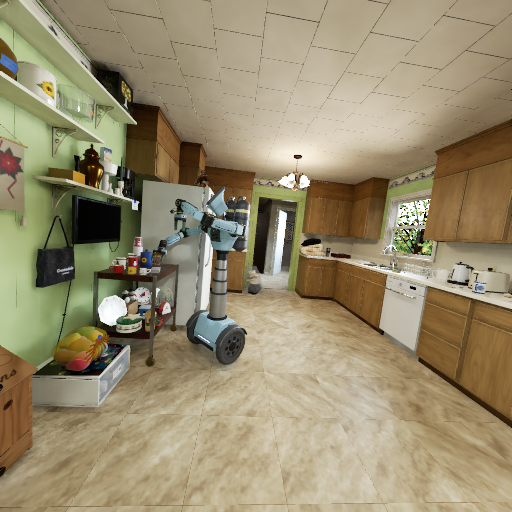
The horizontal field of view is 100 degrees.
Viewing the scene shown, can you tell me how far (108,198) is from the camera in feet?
6.738

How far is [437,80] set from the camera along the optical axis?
155.3 cm

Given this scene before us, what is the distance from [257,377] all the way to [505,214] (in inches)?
102.21

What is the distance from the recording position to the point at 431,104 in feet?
5.941

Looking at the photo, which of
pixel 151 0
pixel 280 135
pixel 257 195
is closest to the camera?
pixel 151 0

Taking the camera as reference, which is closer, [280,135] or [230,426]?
[230,426]

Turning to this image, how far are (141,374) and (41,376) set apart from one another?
1.986ft

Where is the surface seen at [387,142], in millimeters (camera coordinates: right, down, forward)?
(1563, -1349, 2538)

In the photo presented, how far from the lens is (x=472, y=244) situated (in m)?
2.412

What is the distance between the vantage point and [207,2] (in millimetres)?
1178

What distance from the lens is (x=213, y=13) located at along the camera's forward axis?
1.234m

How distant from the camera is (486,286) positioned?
1936mm

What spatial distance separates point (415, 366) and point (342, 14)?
2967 millimetres

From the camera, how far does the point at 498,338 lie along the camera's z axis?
63.96 inches

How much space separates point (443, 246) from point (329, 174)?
2.121 metres

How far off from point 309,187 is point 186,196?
117.03 inches

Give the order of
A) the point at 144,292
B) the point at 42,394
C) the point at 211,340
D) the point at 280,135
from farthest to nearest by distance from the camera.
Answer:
the point at 280,135 → the point at 144,292 → the point at 211,340 → the point at 42,394

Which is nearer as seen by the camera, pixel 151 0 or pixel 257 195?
pixel 151 0

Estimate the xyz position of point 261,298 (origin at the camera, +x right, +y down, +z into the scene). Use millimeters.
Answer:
(106, 820, 4122)

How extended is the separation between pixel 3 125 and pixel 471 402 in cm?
373.2

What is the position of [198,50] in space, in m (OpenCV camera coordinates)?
(-0.404, -1.443, 1.500)

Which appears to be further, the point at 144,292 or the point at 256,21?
the point at 144,292

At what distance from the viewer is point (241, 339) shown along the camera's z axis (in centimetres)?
203.8
